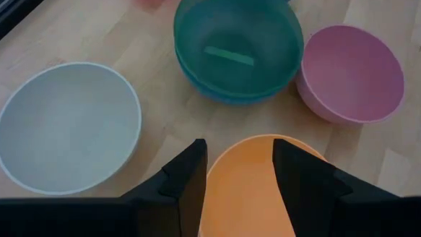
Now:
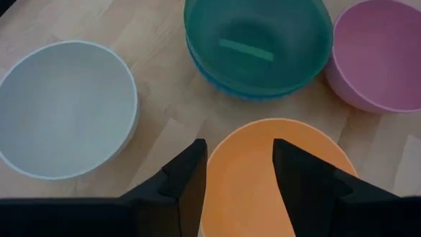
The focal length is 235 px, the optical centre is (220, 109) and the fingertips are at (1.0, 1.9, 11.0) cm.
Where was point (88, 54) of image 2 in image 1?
[92, 75]
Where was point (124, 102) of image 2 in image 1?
[125, 120]
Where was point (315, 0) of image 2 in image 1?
[289, 17]
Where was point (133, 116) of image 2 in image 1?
[138, 133]
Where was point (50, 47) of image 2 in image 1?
[57, 68]
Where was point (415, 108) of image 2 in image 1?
[375, 119]
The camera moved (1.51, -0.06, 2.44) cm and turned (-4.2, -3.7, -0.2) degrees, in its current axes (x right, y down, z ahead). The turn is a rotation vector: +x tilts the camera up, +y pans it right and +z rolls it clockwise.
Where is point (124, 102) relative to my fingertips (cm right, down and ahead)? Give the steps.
Same point in image 1: (125, 120)
Lens distortion: small
Without the rotation = (125, 120) rotated by (4.2, 3.7, 0.2) degrees = (142, 102)
Shift in x = 142 − 124 = 18 px
Pixels from centre = 142 − 220 = -78 px
Depth = (focal length × move right − pixels from centre × move ahead) / shift = (235 × 1.51 − (-78) × 2.44) / 18 = (354.85 − (-190.32)) / 18 = 545.17 / 18 = 30.3 cm
Right of the camera ≈ -12.5 cm
Down from the camera ≈ -0.8 cm
From the fingertips = (right, down, depth) − fingertips = (-12.5, -0.8, 30.3) − (1.0, 1.9, 11.0) = (-13.5, -2.7, 19.3) cm
Would the fingertips close on that exact spot? no
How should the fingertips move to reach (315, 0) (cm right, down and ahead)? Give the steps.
Same point in image 1: (289, 17)
Lens distortion: small
Without the rotation = (289, 17) rotated by (4.2, 3.7, 0.2) degrees = (309, -6)
Shift in x = 309 − 315 = -6 px, too small to triangulate
Estimated depth ≈ 28.3 cm
Right of the camera ≈ 11.6 cm
Down from the camera ≈ -13.3 cm
From the fingertips = (right, down, depth) − fingertips = (11.6, -13.3, 28.3) − (1.0, 1.9, 11.0) = (10.6, -15.2, 17.3) cm
Would the fingertips close on that exact spot? no
